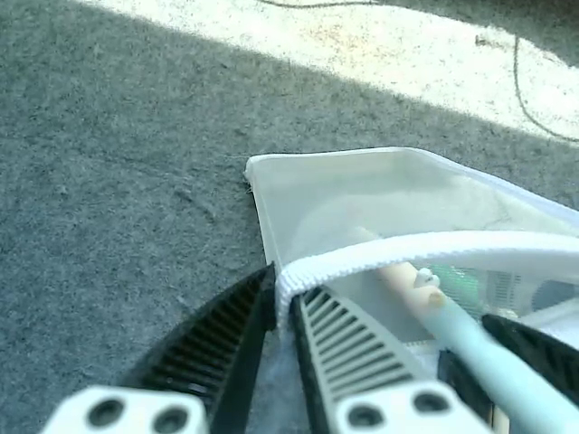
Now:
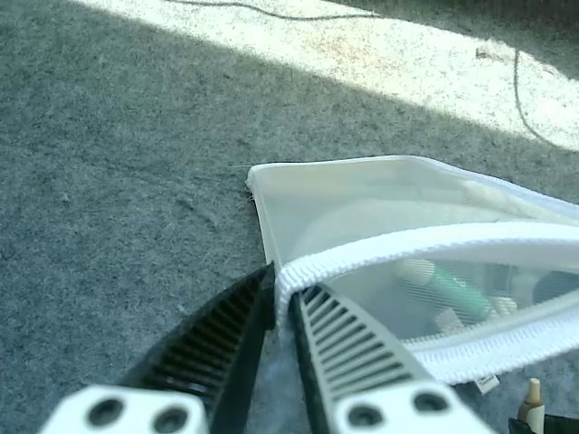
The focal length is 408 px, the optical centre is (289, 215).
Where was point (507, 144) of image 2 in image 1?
[506, 132]
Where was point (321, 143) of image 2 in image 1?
[319, 133]
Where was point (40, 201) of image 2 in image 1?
[38, 193]
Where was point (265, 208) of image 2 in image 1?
[263, 200]
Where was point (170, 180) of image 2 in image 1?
[168, 172]
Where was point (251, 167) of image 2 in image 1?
[249, 158]
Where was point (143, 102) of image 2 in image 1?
[139, 93]
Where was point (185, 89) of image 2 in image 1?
[181, 79]
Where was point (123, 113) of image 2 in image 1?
[120, 104]
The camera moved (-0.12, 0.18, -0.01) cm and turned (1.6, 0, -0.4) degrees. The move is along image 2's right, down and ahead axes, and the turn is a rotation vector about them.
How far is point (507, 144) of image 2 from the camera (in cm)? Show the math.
Same point in image 1: (506, 132)
Lens distortion: small
With the camera's turn undone = (506, 132) rotated by (-1.6, 0, 0.4) degrees = (505, 145)
Disparity in x = 505 - 507 = -2 px, too small to triangulate
Depth by eye: about 31.9 cm
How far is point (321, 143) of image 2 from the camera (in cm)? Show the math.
Same point in image 1: (319, 133)
Lens distortion: small
With the camera's turn undone = (319, 133) rotated by (-1.6, 0, 0.4) degrees = (319, 145)
Disparity in x = 319 - 321 = -2 px, too small to triangulate
Depth by eye: about 31.4 cm
